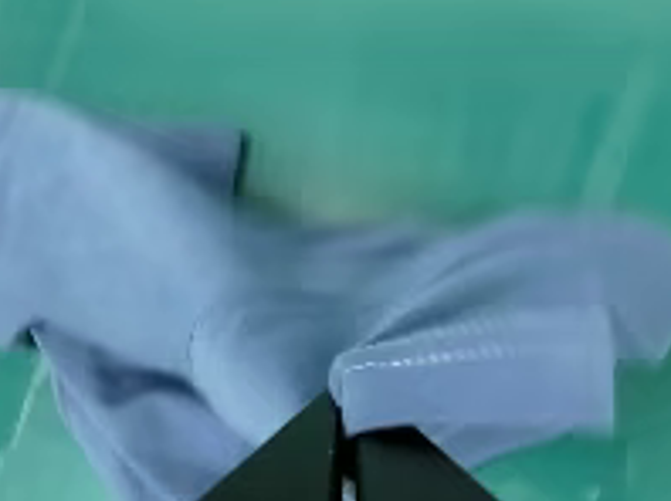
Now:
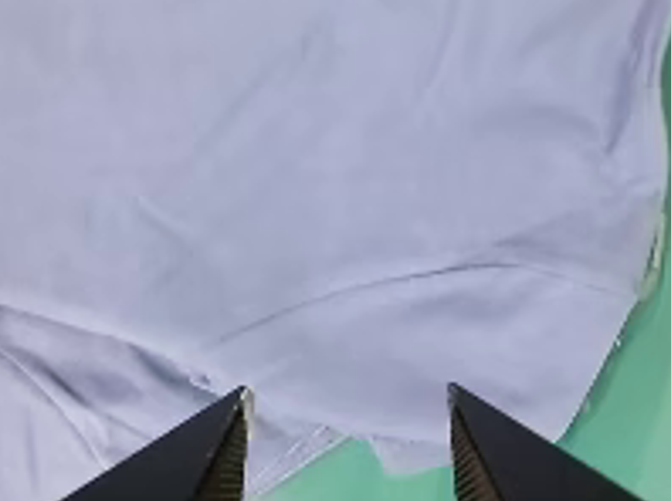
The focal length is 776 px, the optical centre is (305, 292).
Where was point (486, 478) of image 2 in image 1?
on the gripper
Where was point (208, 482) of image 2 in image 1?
on the gripper
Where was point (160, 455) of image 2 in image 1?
on the gripper
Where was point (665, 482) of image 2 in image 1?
out of view
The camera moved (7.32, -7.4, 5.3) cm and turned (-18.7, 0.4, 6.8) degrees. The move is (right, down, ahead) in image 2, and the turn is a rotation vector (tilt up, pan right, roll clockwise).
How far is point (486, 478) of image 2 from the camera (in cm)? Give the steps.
Same point in image 1: it moves with the camera, so can't triangulate
Depth by eye: about 13.2 cm
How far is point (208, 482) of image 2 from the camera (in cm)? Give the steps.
Same point in image 1: it moves with the camera, so can't triangulate
Depth by eye: about 13.1 cm
